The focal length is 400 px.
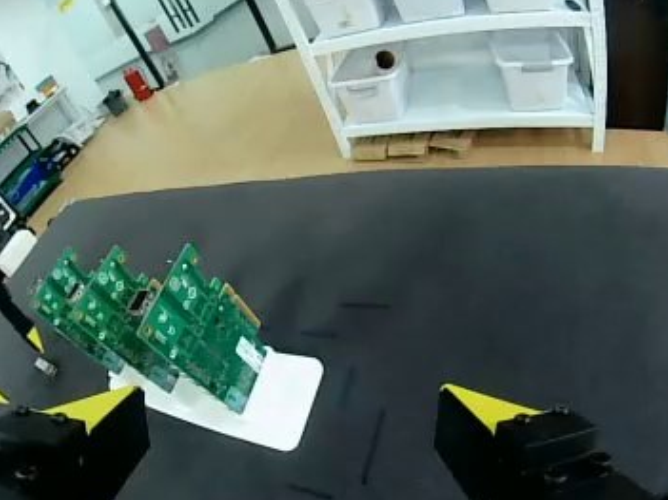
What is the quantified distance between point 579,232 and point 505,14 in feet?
3.818

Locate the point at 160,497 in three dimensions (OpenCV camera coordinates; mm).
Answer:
(-139, 206, 263)

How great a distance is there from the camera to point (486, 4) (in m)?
1.183

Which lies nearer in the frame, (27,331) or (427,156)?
(27,331)

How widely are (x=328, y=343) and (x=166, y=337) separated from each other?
14.8 centimetres

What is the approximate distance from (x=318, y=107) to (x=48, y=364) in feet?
6.923

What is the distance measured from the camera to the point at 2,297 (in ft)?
1.183

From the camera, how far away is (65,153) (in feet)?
11.282

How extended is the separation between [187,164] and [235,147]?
0.336 m

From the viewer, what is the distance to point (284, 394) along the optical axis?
11.97 inches

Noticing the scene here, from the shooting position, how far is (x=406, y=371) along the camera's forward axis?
0.938ft

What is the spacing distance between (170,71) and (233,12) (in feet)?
3.706

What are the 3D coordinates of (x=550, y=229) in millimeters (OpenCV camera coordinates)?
(196, -19, 324)

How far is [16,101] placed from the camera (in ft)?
10.123

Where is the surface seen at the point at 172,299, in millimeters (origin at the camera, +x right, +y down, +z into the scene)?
(-92, 29, 216)

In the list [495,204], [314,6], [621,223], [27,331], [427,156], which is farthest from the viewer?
[427,156]

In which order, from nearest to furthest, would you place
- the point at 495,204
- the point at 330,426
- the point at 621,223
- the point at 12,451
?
the point at 12,451, the point at 330,426, the point at 621,223, the point at 495,204

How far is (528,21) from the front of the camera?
3.520 ft

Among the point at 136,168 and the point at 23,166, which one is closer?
the point at 136,168

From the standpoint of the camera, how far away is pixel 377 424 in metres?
0.265

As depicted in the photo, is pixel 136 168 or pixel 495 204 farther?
pixel 136 168

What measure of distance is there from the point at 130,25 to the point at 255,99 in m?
2.234

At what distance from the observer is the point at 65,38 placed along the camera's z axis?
11.663ft
